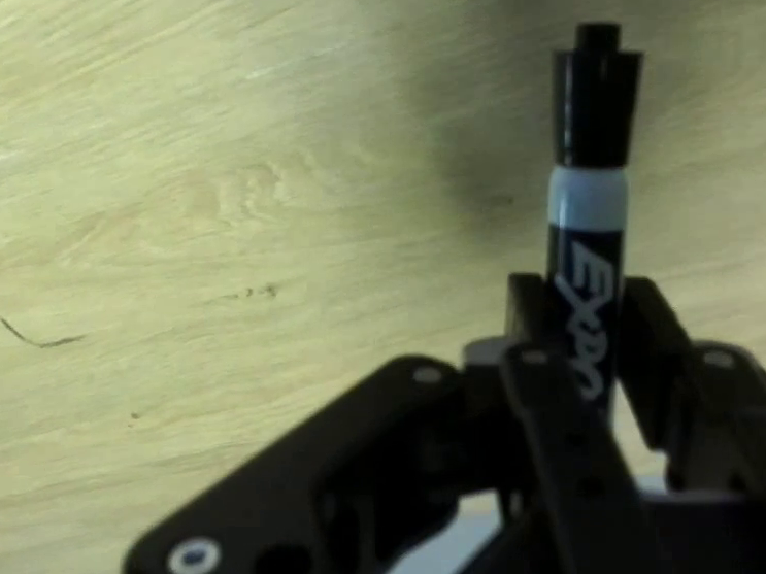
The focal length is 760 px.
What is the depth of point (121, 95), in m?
0.294
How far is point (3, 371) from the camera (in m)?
0.405
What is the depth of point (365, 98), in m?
0.303
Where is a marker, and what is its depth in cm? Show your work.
Position in the image: (596, 72)
Edges: (549, 215), (626, 222)
Span in the image = √((626 - 549)² + (222 - 215)²) = 77 px
True span ≈ 1.6 cm
Depth = focal length · true span / span in the image = 760 · 1.6 / 77 = 15.8 cm
